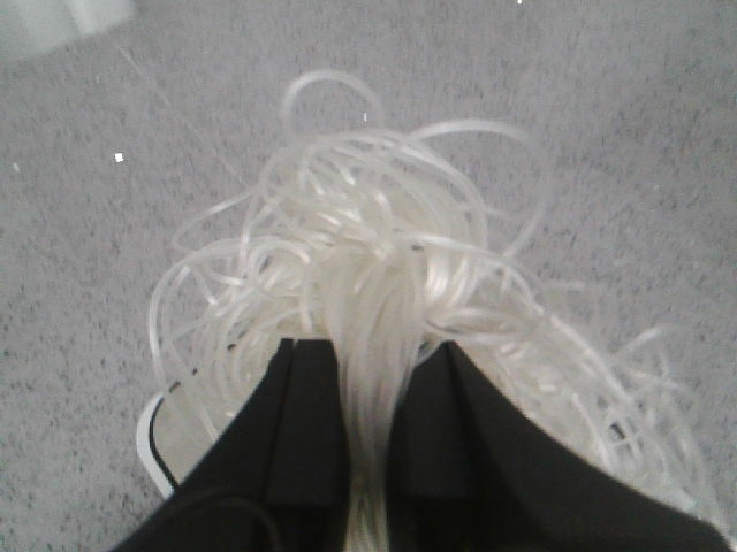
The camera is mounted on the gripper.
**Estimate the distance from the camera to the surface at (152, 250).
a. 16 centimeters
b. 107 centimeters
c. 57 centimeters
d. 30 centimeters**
d

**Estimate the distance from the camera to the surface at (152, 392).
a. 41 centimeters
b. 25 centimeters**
b

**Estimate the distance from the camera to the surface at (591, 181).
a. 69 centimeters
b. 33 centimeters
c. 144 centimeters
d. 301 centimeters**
b

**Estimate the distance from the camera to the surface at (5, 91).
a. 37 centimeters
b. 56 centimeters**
a

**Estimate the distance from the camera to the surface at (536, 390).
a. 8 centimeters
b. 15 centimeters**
b

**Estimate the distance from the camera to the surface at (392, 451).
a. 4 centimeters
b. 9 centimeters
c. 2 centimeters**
b

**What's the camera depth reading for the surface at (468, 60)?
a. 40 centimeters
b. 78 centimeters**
a

